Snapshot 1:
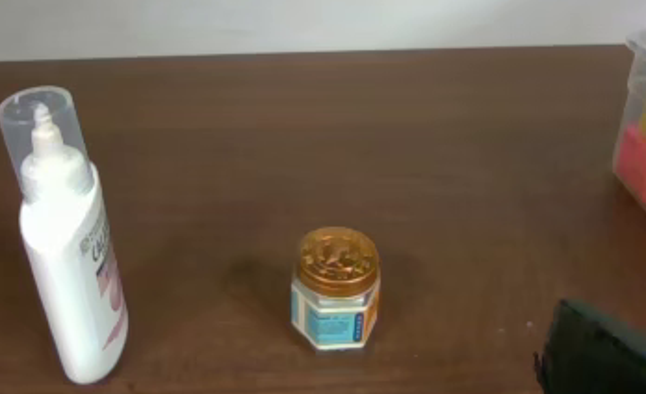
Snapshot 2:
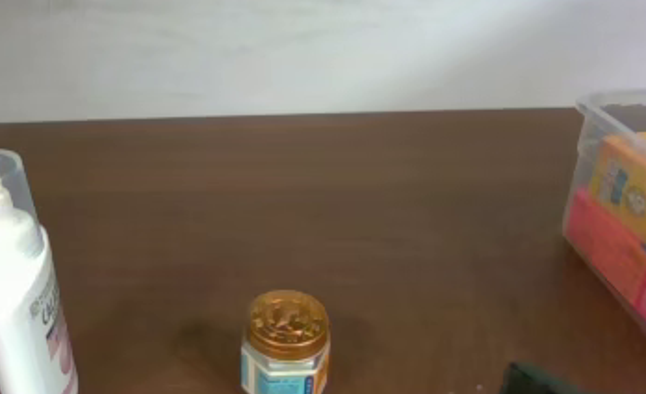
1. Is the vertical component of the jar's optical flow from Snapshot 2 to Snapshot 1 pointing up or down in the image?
Up.
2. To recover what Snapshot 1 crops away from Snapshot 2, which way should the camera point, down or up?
Up.
